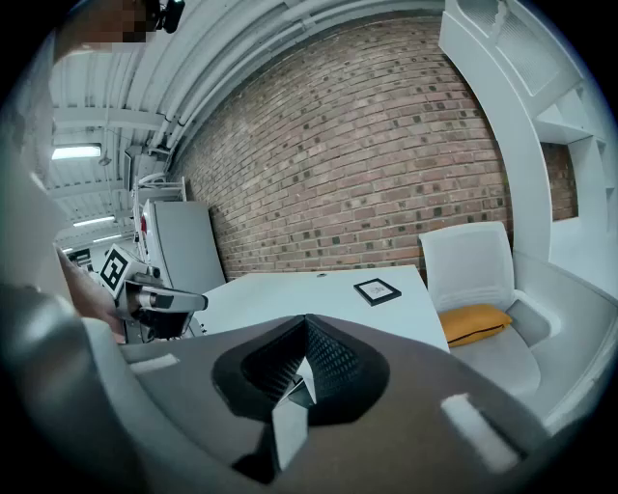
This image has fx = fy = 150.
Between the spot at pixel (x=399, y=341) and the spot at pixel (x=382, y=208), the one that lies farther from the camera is the spot at pixel (x=382, y=208).
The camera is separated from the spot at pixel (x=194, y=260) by 108.0 cm.
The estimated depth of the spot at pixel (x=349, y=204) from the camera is 73.3 cm.
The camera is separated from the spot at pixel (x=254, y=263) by 115.2 cm.
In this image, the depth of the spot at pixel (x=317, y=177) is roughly 77.7 cm.
